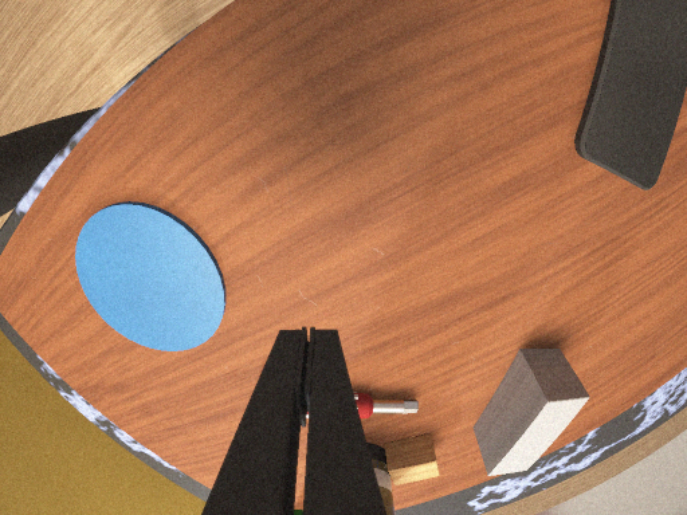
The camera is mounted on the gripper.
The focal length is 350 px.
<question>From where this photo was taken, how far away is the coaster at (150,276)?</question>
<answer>17.2 centimeters</answer>
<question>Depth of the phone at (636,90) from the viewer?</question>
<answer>12.1 centimeters</answer>
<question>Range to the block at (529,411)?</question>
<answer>18.3 centimeters</answer>
